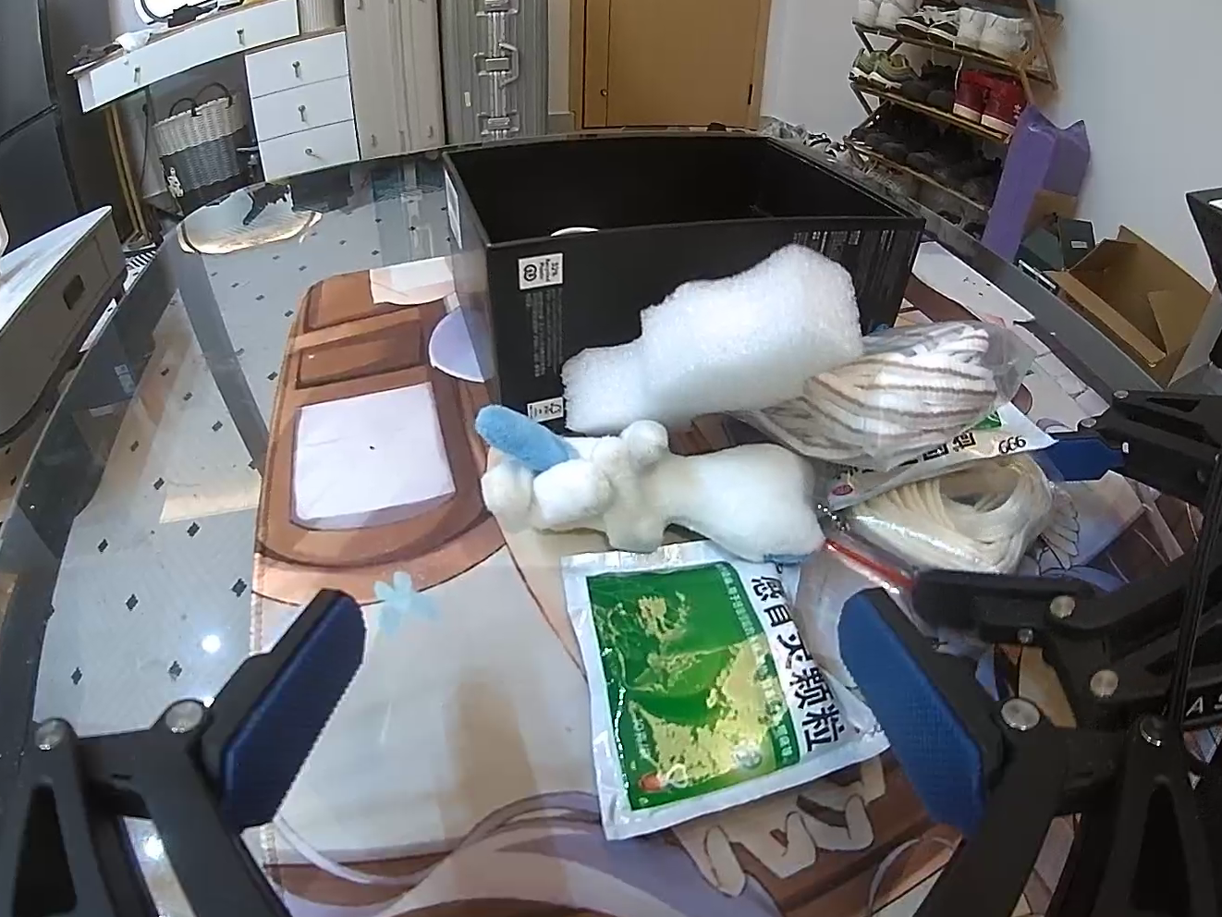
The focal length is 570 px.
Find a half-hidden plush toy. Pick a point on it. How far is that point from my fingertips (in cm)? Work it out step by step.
Where the fingertips would meet: at (603, 576), depth ≈ 13.1 cm
Half-hidden plush toy: at (654, 484), depth ≈ 15.3 cm
Ahead = object depth - fingertip depth = 15.3 - 13.1 = 2.2 cm
Right of the fingertips ≈ 1.4 cm
Down from the fingertips ≈ -2.0 cm
Distance = sqrt(ahead^2 + right^2 + down^2) = sqrt(2.2^2 + 1.4^2 + (-2.0)^2) = 3.3 cm
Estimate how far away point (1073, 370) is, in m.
0.26
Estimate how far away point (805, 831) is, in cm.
10.3
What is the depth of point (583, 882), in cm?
9.5
